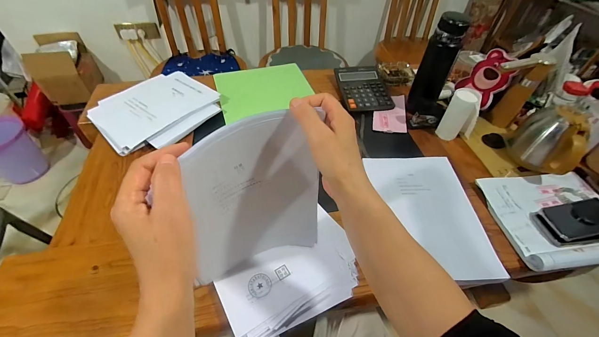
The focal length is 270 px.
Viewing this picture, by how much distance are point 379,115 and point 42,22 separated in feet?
5.947

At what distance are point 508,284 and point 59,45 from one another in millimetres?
2458

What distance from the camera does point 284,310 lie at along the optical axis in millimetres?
452

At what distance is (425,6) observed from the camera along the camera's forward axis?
1.786m

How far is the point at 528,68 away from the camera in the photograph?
2.389 feet

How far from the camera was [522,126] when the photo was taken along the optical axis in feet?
2.446

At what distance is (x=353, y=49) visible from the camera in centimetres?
193.0

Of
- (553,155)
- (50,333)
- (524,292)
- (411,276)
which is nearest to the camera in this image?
(411,276)

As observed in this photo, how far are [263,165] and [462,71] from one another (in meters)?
0.991

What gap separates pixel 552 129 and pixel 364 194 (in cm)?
68.5

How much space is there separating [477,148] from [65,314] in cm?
102.1

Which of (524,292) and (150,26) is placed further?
(150,26)

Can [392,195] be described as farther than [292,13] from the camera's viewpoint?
No

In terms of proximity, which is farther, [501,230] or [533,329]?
[533,329]

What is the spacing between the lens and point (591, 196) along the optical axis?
644 millimetres

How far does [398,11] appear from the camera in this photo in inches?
69.97

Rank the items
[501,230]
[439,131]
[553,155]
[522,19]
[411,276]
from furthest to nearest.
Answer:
[522,19], [439,131], [553,155], [501,230], [411,276]

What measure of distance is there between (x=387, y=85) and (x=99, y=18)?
1.608 m

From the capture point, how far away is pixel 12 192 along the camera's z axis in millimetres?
1492

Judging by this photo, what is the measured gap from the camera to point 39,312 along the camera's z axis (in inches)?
18.75

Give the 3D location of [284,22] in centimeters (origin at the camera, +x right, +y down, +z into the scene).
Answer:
(-8.5, -83.5, 156.8)

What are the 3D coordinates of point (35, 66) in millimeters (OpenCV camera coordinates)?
(-1278, -495, 1326)

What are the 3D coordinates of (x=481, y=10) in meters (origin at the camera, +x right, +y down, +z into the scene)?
(1.225, -1.063, 1.841)
